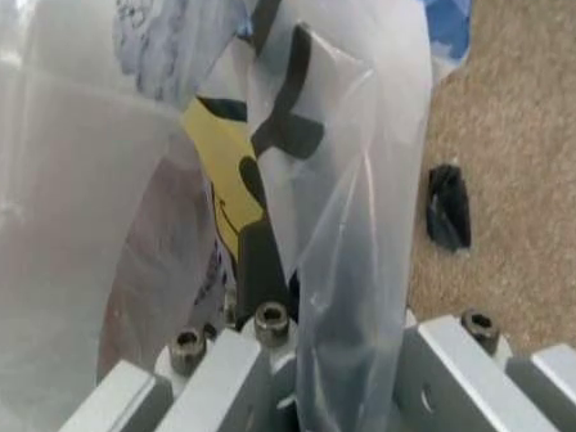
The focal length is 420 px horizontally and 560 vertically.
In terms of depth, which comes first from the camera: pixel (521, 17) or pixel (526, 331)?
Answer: Going with pixel (526, 331).
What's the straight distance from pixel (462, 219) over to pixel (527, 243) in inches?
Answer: approx 2.1 in
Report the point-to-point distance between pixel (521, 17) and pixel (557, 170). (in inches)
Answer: Straight line: 4.5 in.
